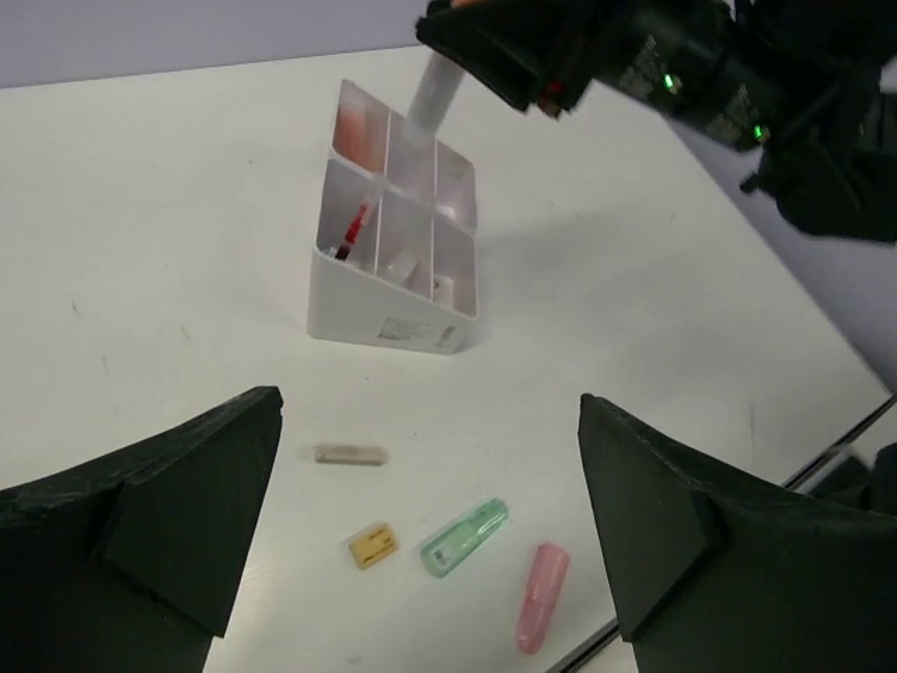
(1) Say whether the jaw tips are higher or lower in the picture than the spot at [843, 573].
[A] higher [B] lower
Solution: A
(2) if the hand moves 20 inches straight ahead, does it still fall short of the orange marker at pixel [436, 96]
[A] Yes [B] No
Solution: B
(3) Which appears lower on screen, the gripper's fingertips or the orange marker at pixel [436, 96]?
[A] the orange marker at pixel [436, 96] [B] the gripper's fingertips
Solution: B
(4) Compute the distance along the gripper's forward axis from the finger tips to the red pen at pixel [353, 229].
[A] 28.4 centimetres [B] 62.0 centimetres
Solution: A
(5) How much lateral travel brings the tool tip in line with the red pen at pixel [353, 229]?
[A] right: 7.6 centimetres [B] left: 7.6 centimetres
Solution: B
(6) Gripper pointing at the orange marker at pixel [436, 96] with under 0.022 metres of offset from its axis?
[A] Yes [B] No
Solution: B
